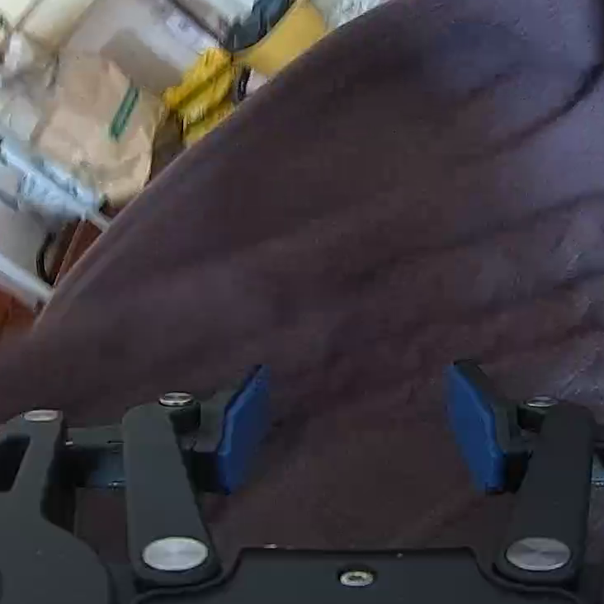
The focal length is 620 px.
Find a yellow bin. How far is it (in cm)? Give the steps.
Pixel: (264, 58)
Edge pixels: (254, 69), (316, 9)
Span in the image = √((316 − 254)² + (69 − 9)²) = 86 px
Real span ≈ 20.2 cm
Depth = focal length × real span / span in the image = 620 × 20.2 / 86 = 145.6 cm
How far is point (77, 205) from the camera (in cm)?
162.1
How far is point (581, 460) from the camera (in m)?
0.075
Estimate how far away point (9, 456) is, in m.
0.076
